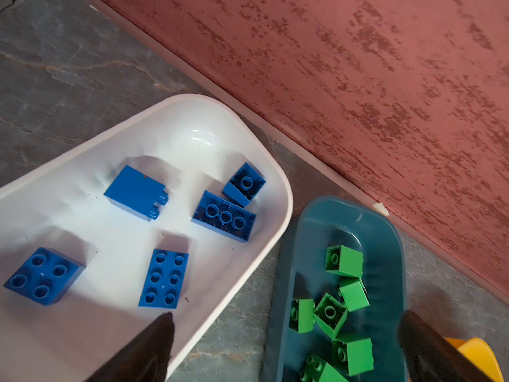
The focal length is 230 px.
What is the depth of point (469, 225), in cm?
38.1
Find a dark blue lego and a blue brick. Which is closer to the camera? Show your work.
Dark blue lego: at (50, 271), depth ~ 18.2 cm
Blue brick: at (219, 215), depth ~ 25.2 cm
Comparison: 18.2 < 25.2
Closer: dark blue lego
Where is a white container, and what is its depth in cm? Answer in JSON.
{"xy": [34, 347], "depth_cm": 17.0}
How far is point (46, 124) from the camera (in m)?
0.222
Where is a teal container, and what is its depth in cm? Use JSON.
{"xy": [335, 222], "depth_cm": 32.8}
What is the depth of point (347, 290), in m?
0.303
